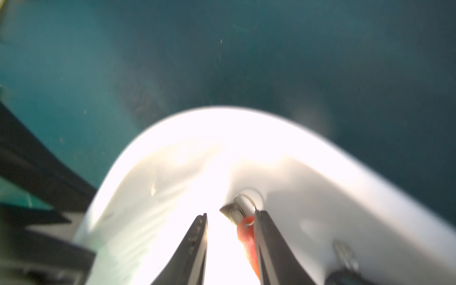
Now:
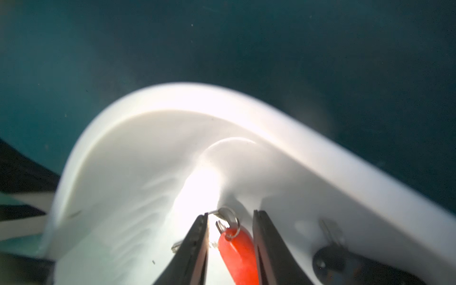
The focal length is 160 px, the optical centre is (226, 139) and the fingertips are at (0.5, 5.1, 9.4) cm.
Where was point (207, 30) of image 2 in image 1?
[235, 47]
